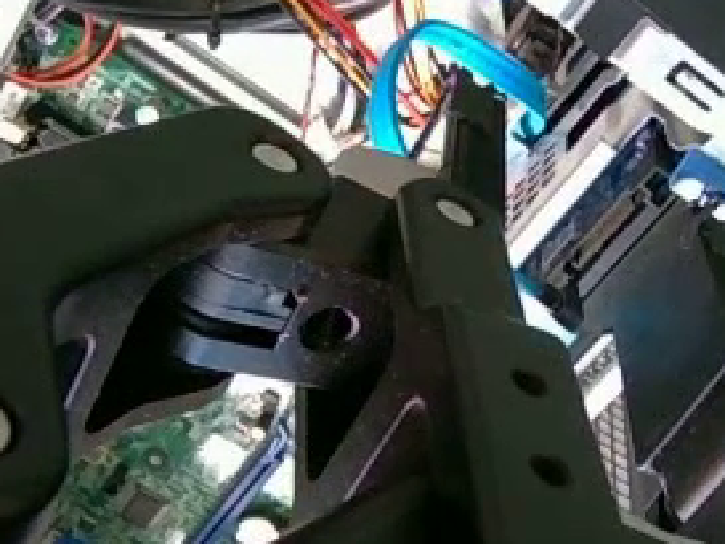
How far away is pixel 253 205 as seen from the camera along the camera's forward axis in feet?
0.34

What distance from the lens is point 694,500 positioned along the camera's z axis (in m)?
0.12

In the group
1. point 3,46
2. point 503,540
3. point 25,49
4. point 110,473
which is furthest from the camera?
point 110,473

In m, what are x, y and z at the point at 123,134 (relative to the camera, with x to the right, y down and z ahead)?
(-0.022, -0.013, 0.103)

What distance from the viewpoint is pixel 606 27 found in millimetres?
195

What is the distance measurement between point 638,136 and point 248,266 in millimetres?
143

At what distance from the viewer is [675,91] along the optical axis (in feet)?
0.65

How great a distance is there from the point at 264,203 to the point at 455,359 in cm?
2.7

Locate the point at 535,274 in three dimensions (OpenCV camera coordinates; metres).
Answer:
(0.041, 0.001, 0.245)

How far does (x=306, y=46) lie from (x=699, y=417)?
0.908 ft

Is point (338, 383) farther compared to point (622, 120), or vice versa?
point (622, 120)

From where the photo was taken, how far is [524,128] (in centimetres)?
29.4

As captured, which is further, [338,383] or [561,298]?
[561,298]

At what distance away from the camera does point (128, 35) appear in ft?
1.27

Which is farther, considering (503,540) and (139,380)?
(139,380)

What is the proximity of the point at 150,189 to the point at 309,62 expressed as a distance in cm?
29.1

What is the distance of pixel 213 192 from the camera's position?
101mm

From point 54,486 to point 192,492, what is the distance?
0.42 meters

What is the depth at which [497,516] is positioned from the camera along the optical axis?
7.3cm

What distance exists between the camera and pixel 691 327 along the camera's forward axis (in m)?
0.14

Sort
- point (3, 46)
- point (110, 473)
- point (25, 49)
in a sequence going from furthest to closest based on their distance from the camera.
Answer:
point (110, 473), point (25, 49), point (3, 46)

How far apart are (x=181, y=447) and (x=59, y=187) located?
1.267 ft

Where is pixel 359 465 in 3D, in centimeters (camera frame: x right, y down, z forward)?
(0.0, 1.8, 10.0)
